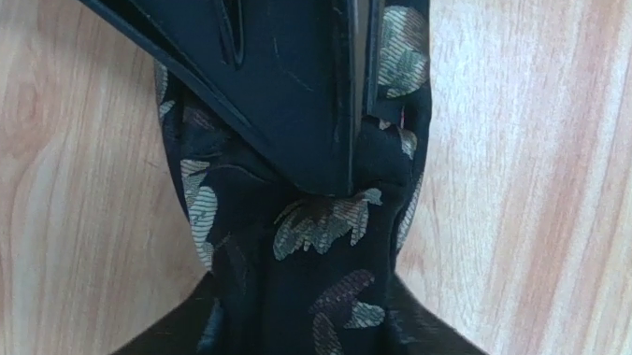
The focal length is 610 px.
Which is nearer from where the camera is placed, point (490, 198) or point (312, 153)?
point (312, 153)

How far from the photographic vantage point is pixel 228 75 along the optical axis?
107mm

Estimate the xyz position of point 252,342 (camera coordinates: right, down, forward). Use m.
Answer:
(-0.011, 0.029, 0.107)

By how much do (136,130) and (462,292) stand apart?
0.09 m

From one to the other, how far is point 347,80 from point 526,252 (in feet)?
0.27

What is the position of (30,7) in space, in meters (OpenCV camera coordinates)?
(-0.071, -0.042, 0.151)

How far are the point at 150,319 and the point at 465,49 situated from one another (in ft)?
0.35

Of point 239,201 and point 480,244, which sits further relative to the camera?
point 480,244

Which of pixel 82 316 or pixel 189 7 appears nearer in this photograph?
pixel 189 7

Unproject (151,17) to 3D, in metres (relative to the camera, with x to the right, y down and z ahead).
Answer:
(-0.029, -0.028, 0.106)

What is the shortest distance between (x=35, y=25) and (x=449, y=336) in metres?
0.12

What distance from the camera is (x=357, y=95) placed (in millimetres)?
109

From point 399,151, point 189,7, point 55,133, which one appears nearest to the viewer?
point 189,7

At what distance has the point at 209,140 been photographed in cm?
12.0

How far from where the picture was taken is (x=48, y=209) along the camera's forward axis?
0.500 ft

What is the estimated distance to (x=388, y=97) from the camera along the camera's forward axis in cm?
13.1

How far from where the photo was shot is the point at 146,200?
0.502 feet

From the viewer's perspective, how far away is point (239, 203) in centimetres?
11.9

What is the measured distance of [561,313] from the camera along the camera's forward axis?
0.16 metres

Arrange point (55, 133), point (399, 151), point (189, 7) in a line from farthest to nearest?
point (55, 133) → point (399, 151) → point (189, 7)

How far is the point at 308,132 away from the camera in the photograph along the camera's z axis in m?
0.11

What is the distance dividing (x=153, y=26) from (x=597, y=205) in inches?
4.64

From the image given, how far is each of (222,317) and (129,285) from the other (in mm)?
60
